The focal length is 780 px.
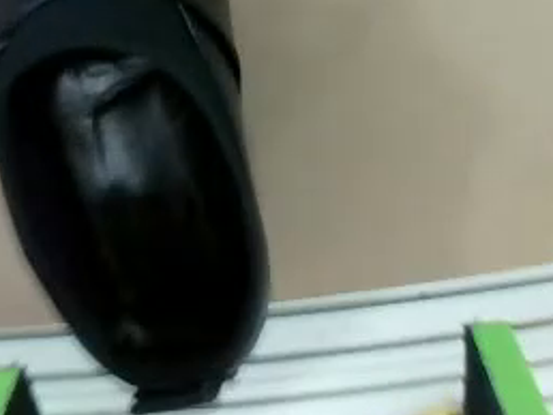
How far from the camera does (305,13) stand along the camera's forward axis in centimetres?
27.9

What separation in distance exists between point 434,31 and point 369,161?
0.055m

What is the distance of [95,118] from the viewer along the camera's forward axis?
190mm

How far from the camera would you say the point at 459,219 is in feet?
1.006

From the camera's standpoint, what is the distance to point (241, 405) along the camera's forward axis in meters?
0.487

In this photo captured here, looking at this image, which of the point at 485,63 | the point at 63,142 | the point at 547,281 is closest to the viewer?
the point at 63,142

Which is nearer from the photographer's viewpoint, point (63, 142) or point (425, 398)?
point (63, 142)

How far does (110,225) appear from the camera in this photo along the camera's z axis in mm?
199

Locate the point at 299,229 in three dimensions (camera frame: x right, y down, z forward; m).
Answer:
(0.009, 0.009, 0.304)

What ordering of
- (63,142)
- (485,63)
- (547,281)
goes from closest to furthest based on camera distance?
(63,142) < (485,63) < (547,281)

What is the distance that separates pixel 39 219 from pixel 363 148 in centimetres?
14.1

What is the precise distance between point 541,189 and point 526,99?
38 millimetres

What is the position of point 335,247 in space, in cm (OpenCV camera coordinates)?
(2.3, 1.6, 30.7)

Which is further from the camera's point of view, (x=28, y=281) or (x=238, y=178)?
(x=28, y=281)

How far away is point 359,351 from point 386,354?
0.018m

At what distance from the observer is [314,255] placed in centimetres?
30.8

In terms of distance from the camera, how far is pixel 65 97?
188 mm

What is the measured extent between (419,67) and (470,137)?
35 millimetres

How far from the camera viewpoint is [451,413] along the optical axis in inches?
19.24

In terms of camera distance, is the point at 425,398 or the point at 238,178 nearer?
the point at 238,178

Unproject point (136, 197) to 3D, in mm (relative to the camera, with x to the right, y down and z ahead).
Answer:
(-36, -2, 198)

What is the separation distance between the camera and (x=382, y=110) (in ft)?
0.957

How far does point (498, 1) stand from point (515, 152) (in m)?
0.060
